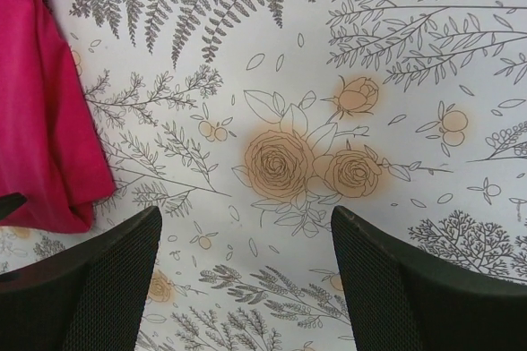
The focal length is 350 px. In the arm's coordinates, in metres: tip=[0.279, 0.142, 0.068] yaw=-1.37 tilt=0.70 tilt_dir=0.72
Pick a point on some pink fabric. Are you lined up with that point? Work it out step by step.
Pink fabric: pixel (30, 141)
Spot straight below the gripper: (284, 177)
Gap right in the picture: about -0.158 m
Gap up in the picture: about 0.015 m
Picture right, in the arm's axes = (cos(yaw), sin(yaw)) = (cos(-1.37), sin(-1.37)) = (0.199, -0.980)
Picture up, in the arm's axes = (-sin(yaw), cos(yaw)) = (0.980, 0.199)
Move = gap right * picture right + gap up * picture up = -0.158 * (0.199, -0.980) + 0.015 * (0.980, 0.199) = (-0.017, 0.158) m
Goal = tip + move = (0.279, 0.142) + (-0.017, 0.158) = (0.262, 0.300) m
Distance to move = sqrt((-0.017)^2 + 0.158^2) = 0.159 m
Lined up (within 0.02 m)? 0.159 >= 0.02, so no
